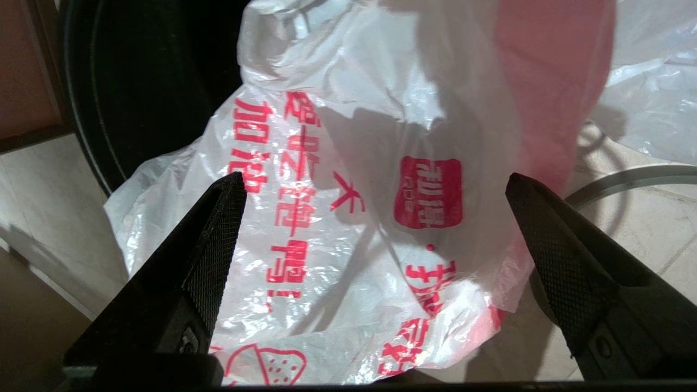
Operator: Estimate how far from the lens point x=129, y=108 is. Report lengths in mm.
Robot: 268 millimeters
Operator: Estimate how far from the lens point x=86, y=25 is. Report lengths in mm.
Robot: 210 millimeters
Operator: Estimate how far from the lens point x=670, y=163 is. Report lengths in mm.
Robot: 336 millimeters
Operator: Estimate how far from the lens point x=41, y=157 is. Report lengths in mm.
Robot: 795 millimeters
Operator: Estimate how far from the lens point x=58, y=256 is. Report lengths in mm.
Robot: 986 millimeters
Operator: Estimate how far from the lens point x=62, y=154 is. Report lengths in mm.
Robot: 759 millimeters
